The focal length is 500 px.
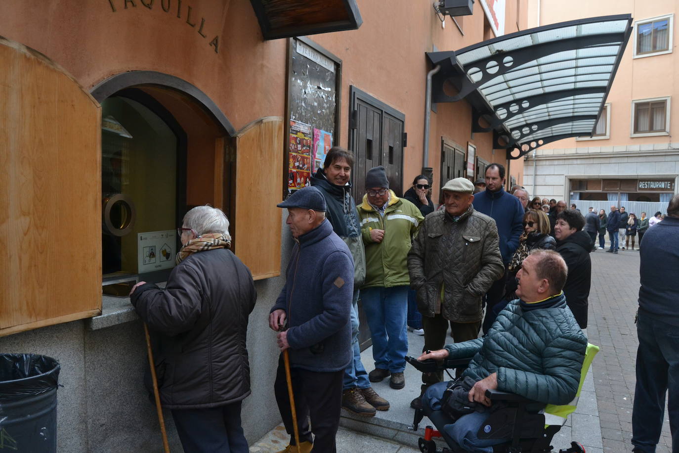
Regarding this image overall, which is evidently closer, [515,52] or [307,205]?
[307,205]

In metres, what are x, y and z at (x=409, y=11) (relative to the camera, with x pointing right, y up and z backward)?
(0.94, 2.89, -6.75)

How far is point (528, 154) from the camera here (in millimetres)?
25953

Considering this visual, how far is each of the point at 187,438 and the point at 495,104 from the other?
1028 cm

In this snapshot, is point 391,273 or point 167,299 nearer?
point 167,299

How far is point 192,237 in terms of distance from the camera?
258 cm

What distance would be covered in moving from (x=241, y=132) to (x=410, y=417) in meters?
2.48

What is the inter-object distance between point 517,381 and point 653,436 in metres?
1.68

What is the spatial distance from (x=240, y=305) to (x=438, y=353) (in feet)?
3.91

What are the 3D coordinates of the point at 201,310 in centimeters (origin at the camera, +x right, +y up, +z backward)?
(-66, -40, -240)

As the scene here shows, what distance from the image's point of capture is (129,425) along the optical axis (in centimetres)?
265

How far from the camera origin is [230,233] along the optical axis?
10.8 ft

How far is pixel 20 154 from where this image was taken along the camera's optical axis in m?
1.92

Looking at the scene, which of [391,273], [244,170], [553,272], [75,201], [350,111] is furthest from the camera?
[350,111]

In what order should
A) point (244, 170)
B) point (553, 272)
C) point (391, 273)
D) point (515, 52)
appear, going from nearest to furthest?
1. point (553, 272)
2. point (244, 170)
3. point (391, 273)
4. point (515, 52)

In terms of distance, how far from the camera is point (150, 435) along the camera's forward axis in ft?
9.24

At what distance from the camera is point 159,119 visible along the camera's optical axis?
10.6 feet

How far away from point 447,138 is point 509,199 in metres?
4.22

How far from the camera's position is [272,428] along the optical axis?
12.9 ft

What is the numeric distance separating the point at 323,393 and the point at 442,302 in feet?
4.51

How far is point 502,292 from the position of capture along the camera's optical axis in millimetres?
5137

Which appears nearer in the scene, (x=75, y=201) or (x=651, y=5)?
(x=75, y=201)

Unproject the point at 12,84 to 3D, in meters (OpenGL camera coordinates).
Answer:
(-1.22, 0.53, -1.87)
